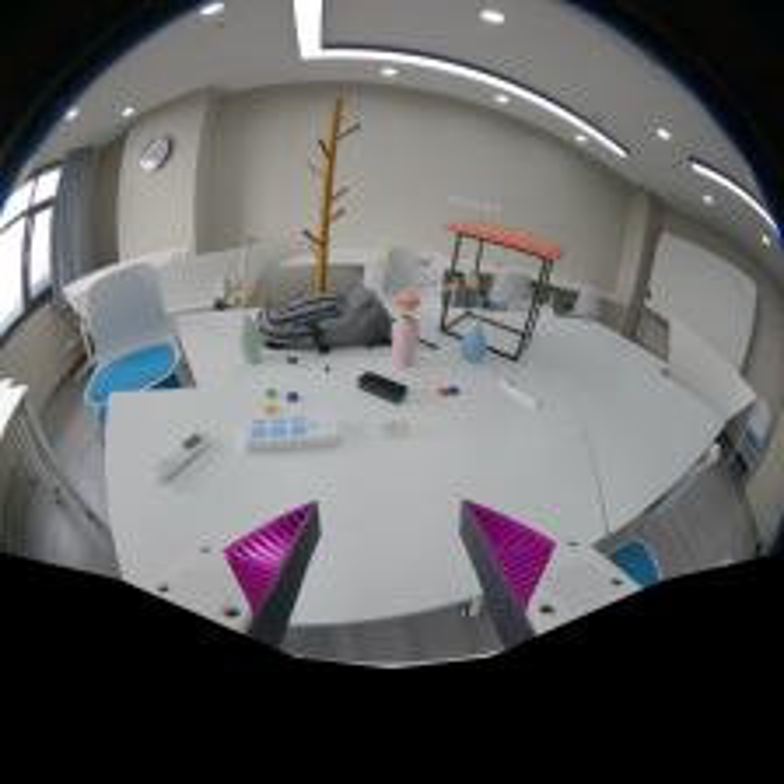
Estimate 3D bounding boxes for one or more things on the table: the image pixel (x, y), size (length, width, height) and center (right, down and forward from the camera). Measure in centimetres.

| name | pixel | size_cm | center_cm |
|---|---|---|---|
| white remote control | [271, 432] | [20.5, 7.4, 3.2] | [-22.2, 9.4, 65.1] |

